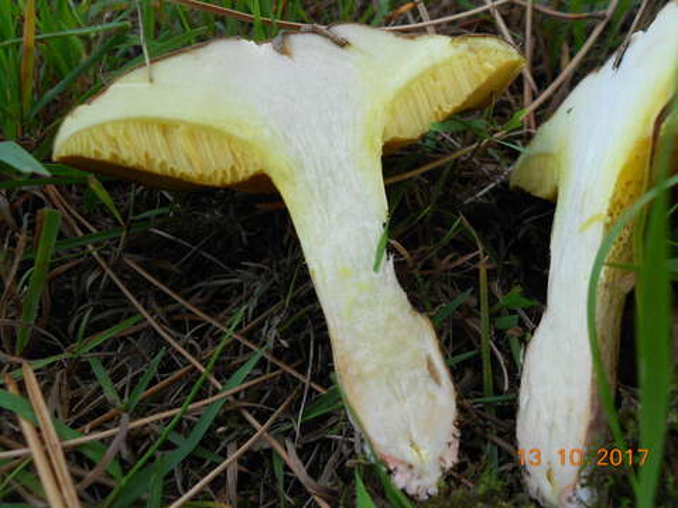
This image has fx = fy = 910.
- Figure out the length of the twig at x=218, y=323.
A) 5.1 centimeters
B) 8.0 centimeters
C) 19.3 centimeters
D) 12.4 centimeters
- A)
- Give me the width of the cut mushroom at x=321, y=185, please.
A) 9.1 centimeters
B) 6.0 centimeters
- A)
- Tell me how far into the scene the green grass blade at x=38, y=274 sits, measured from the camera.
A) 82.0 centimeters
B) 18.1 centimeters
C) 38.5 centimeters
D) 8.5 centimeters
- B)
